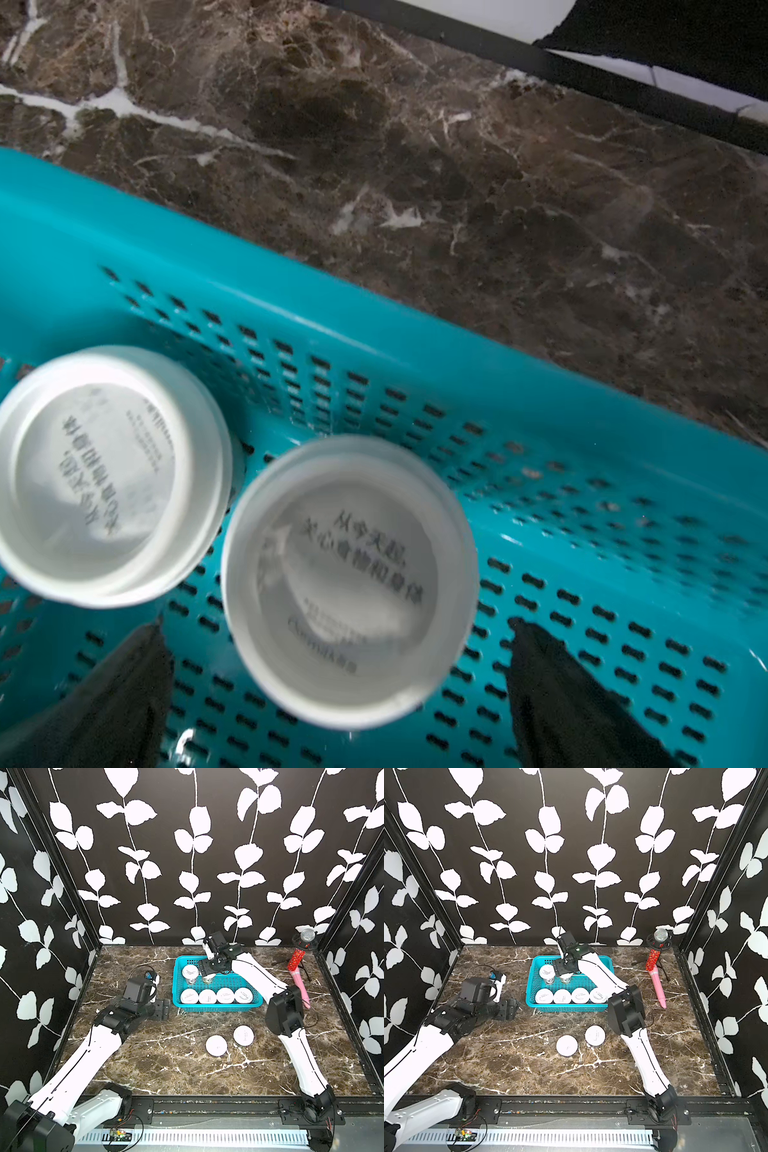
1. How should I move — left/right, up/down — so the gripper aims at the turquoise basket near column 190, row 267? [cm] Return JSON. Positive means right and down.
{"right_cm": -3, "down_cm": -7}
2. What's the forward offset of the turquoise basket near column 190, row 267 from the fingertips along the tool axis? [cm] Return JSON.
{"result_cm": 4}
